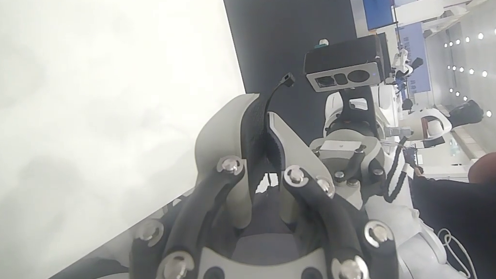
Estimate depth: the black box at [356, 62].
From the viewpoint of this photo, the black box at [356, 62] is 187mm away.
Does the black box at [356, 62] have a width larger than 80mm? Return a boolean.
False
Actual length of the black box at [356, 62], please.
The actual length of the black box at [356, 62] is close to 65mm.
